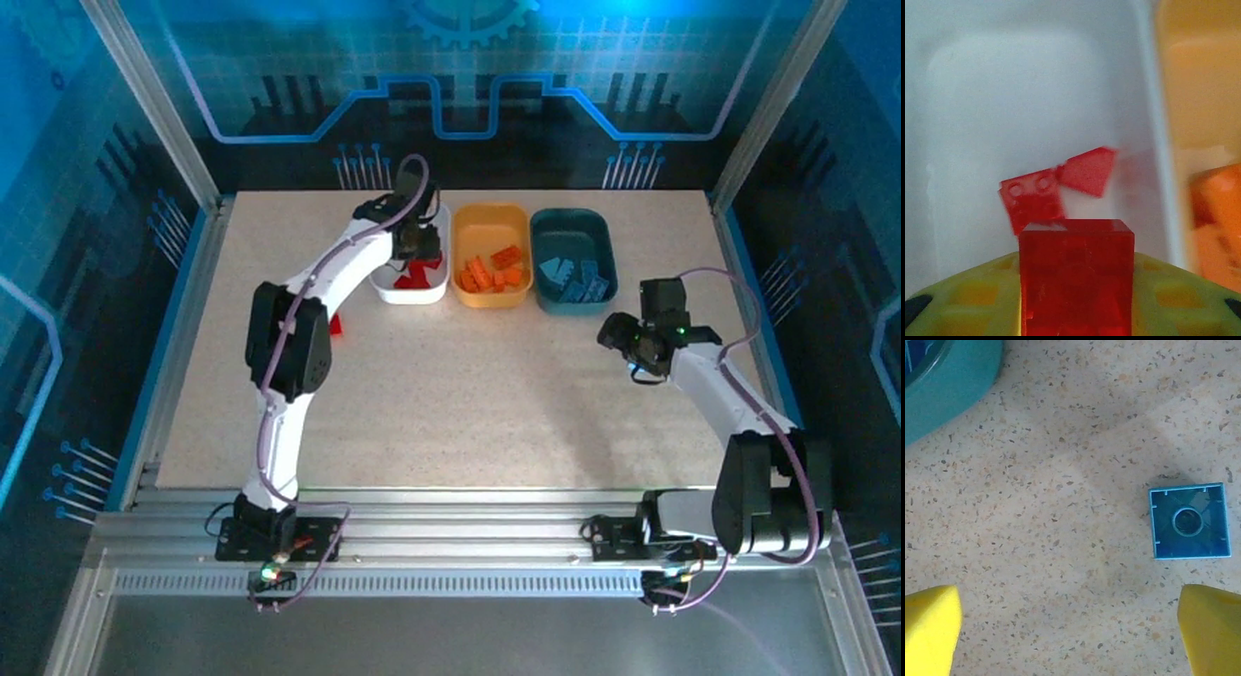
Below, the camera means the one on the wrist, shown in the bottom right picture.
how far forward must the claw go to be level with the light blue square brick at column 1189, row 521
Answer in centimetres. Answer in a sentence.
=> The along-axis distance from the fingertips to the light blue square brick at column 1189, row 521 works out to 5.3 centimetres.
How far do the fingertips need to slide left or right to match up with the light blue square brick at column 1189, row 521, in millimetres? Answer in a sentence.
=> I need to move sideways to line up with the light blue square brick at column 1189, row 521, and the move is 54 millimetres to the right.
